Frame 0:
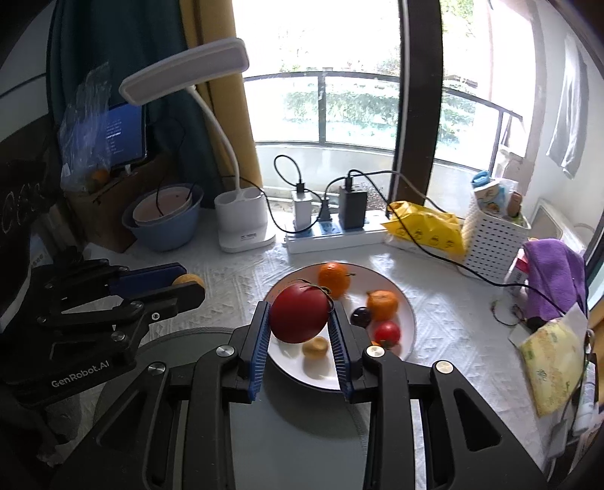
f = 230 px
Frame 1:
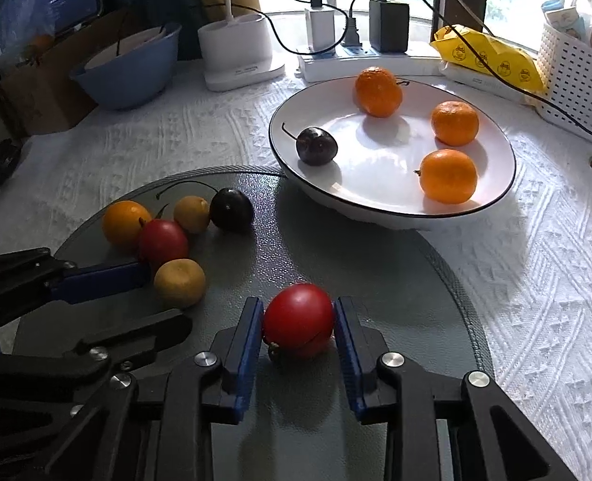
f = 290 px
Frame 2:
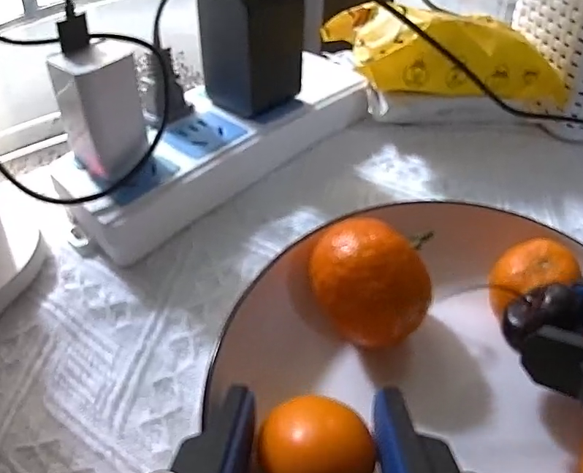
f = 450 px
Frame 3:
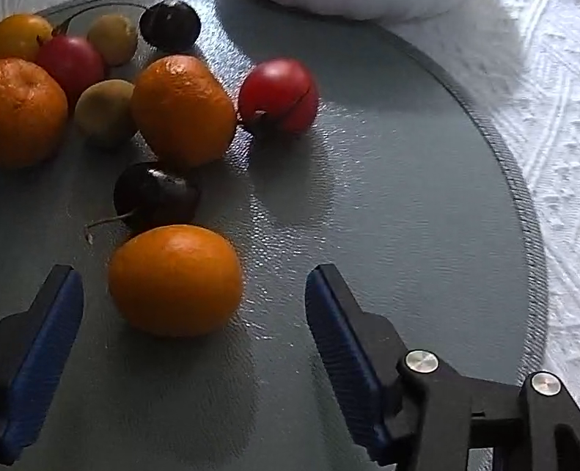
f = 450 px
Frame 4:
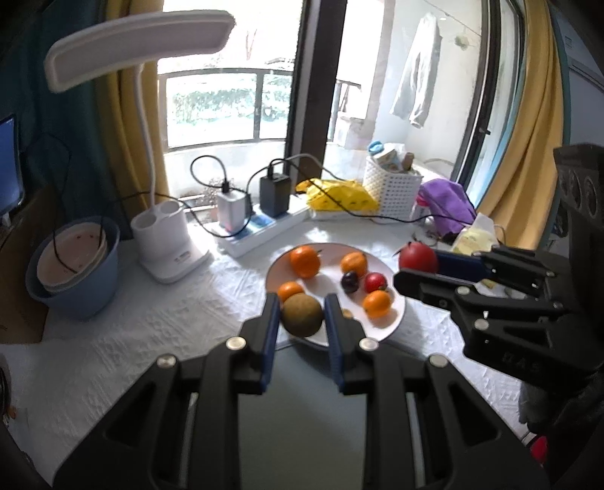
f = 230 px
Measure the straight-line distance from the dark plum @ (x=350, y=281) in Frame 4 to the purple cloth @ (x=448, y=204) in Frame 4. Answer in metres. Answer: Around 0.347 meters, point to point.
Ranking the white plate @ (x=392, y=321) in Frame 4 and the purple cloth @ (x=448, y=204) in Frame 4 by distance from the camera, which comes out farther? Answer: The purple cloth, I'd say.
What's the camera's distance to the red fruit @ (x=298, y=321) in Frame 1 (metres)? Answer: It's about 0.109 meters away.
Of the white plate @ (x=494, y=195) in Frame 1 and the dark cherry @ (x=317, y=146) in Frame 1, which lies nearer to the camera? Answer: Pretty sure it's the white plate.
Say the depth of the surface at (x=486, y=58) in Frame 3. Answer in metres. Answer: Depth: 0.205 meters.
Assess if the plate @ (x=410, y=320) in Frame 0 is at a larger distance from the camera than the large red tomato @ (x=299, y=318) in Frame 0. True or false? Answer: True.
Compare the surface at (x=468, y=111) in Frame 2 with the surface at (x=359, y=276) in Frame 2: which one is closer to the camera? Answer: The surface at (x=359, y=276) in Frame 2.
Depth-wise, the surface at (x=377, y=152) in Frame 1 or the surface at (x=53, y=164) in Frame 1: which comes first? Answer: Pretty sure it's the surface at (x=377, y=152) in Frame 1.
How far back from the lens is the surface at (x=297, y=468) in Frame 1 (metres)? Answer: It's 0.096 meters away.
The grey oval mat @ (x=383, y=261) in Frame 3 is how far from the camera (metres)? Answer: Depth: 0.149 meters.
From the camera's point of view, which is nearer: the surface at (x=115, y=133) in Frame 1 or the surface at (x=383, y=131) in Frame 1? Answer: The surface at (x=383, y=131) in Frame 1.
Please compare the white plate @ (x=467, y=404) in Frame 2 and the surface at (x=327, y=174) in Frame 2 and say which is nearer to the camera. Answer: The white plate @ (x=467, y=404) in Frame 2, by the look of it.
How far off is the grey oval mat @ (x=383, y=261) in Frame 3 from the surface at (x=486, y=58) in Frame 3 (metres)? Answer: About 0.131 meters.
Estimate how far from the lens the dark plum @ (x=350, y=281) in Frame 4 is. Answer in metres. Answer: Close to 0.287 meters.
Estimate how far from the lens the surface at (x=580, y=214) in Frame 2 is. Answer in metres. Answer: 0.219 meters from the camera.
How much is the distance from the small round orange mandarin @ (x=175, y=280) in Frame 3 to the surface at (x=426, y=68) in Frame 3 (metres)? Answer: Roughly 0.155 meters in a straight line.
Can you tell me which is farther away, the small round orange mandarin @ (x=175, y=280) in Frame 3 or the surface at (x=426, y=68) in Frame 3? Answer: The surface at (x=426, y=68) in Frame 3 is further away.
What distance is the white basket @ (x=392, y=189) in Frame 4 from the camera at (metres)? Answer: Maybe 0.412 meters.
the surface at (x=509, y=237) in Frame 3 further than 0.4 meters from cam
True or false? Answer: False.
